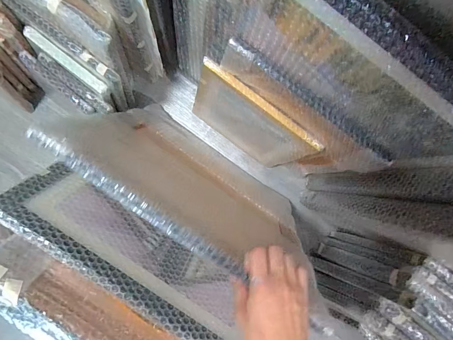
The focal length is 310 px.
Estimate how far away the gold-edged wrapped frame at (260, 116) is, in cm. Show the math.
Edges: (203, 59), (322, 150)
Real span ≈ 34.6 cm
Apparent span = √((322 - 203)² + (150 - 59)²) = 150 px
Distance = focal length × real span / apparent span = 310 × 34.6 / 150 = 71.5 cm
